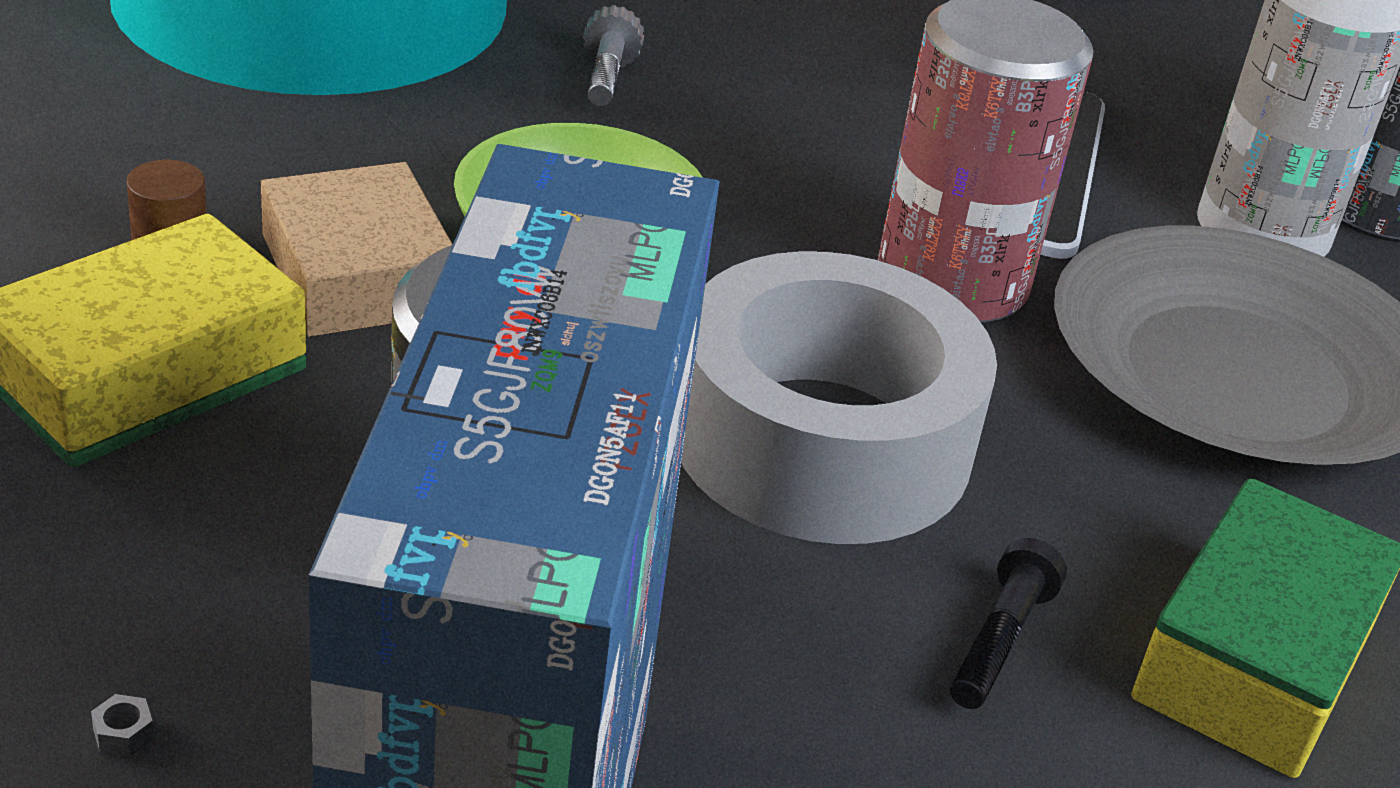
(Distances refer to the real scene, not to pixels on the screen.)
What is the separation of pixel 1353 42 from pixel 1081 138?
15.3 centimetres

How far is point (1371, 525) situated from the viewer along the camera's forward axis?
0.719 metres

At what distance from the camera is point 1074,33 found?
0.744 metres

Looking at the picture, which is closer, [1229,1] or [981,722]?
[981,722]

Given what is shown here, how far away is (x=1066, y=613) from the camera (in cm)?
66.3

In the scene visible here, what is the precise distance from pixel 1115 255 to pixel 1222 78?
0.232 m

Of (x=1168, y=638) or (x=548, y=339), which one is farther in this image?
(x=1168, y=638)

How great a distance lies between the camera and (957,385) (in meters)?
0.679

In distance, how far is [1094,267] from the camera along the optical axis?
0.804 m

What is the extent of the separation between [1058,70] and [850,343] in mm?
130

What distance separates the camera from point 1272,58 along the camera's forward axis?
81.3 centimetres

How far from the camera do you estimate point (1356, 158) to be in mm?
832

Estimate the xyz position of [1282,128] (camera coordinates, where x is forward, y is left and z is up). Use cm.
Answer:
(82.1, -25.1, 11.4)

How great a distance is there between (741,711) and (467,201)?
0.907 feet

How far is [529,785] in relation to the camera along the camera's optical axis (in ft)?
1.254

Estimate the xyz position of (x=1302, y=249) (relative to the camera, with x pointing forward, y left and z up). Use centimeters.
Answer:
(82.8, -26.2, 6.3)

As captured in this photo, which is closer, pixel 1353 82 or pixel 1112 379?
pixel 1112 379

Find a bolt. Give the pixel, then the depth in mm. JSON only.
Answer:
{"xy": [1023, 588], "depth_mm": 645}

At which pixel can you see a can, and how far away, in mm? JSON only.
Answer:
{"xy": [985, 148], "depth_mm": 738}
